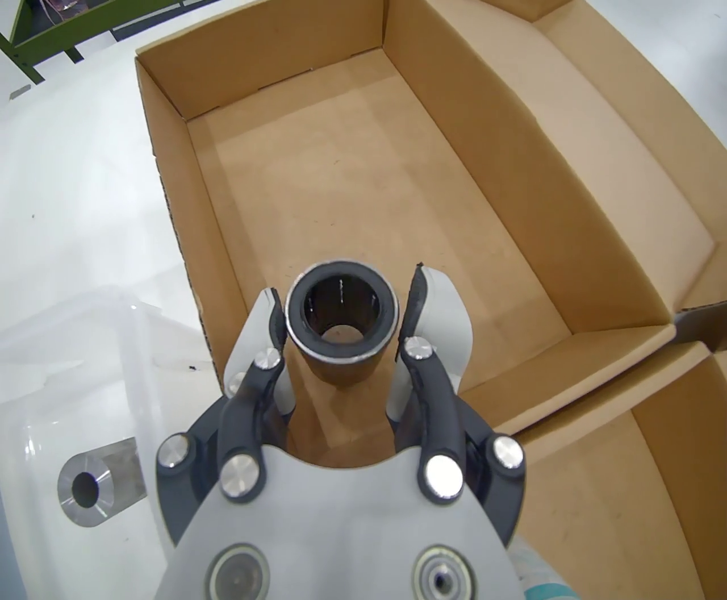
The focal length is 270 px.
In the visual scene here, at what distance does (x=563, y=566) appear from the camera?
14.7 centimetres

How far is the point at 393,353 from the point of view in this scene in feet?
0.600

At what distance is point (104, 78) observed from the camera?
272 millimetres

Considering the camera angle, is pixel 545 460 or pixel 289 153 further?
pixel 289 153

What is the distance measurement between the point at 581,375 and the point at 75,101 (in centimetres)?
50.1

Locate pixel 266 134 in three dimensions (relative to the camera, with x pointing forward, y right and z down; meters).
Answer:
(0.234, -0.079, -0.135)

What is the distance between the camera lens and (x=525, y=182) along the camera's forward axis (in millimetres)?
169

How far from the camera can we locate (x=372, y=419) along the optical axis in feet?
0.568

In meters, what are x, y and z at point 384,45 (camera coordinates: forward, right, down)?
(0.246, 0.026, -0.231)

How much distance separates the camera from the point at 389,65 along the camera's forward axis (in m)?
0.246

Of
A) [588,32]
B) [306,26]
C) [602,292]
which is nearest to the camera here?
[602,292]

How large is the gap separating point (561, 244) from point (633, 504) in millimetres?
174

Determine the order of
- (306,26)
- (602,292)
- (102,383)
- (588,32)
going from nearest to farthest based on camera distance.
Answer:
1. (602,292)
2. (102,383)
3. (306,26)
4. (588,32)

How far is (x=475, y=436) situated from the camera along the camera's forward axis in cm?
7.3

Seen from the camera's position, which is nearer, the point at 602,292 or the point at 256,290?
the point at 602,292

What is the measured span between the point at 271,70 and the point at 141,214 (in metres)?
0.170

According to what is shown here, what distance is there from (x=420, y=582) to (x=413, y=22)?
30.5 centimetres

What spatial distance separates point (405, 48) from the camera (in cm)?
22.1

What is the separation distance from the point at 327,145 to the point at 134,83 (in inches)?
9.25

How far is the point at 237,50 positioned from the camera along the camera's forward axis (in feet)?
0.684

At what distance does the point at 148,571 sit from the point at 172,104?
353 mm

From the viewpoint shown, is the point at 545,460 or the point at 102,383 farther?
the point at 102,383

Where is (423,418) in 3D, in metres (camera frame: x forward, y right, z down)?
(0.070, 0.018, 0.034)
